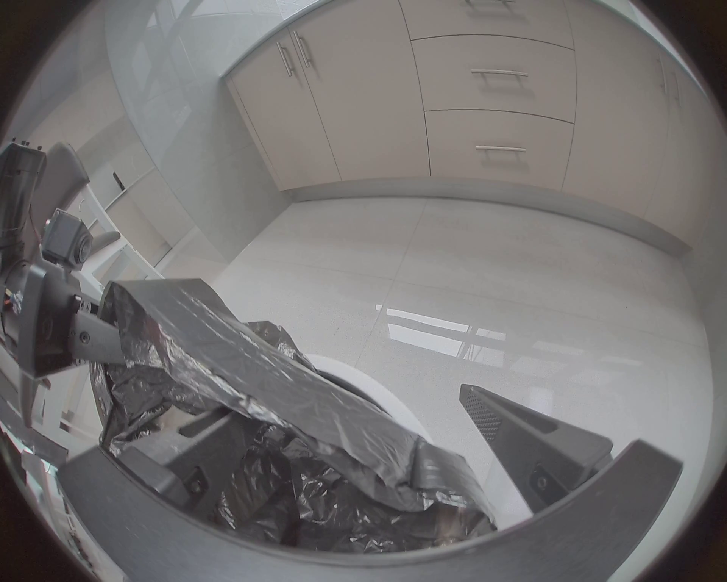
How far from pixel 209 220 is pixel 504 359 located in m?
1.086

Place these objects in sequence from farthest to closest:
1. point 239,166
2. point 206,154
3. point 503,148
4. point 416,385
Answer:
point 239,166, point 206,154, point 503,148, point 416,385

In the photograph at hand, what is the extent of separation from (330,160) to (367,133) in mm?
205

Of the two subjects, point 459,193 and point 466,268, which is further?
point 459,193

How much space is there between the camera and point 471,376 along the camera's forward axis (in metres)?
0.311

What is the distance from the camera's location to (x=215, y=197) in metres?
0.672

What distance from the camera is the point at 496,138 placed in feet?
1.343

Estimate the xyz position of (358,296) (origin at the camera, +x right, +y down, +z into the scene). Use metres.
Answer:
(-0.013, 0.012, 0.499)

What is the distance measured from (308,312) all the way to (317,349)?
117 mm

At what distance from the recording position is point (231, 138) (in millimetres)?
638

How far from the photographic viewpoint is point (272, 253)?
0.753 metres

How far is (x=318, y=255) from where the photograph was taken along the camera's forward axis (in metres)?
0.652

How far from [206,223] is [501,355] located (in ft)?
3.525

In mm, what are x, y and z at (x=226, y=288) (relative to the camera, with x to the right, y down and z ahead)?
(-551, -11, 688)

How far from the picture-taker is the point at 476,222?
1.858 feet

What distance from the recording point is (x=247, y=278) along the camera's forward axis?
0.688 metres

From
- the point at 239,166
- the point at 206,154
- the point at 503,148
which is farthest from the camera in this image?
the point at 239,166

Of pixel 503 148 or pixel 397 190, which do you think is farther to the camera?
pixel 397 190

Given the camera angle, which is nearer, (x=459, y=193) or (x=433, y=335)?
(x=433, y=335)

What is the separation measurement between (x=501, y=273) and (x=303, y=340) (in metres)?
0.515

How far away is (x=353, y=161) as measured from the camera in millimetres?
676

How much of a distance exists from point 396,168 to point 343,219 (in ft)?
0.940

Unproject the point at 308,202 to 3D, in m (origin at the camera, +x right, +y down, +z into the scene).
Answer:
(-0.301, -0.487, 0.995)
